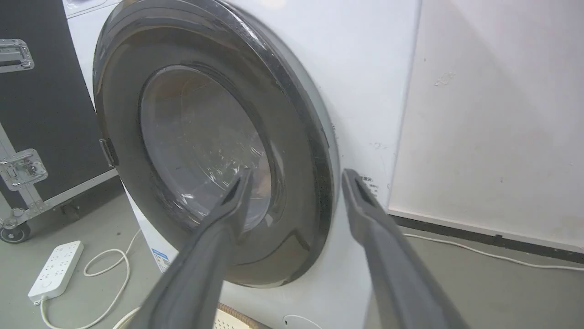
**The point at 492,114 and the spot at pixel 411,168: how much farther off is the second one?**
164 mm

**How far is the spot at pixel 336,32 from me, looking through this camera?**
224 mm

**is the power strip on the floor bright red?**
No, the power strip on the floor is white.

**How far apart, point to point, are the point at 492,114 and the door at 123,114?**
925 mm

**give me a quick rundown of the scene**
A white front-loading washer or dryer with a dark-rimmed door fills most of the view, with two dark gripper fingers in front of it. On the left there's a black case with metal latches and a caster, plus a white power strip and cable on the grey floor. A plain white surface is on the right, with a thin cable running along the floor below it.

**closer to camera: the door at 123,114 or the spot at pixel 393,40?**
the spot at pixel 393,40

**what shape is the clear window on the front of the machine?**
It's round.

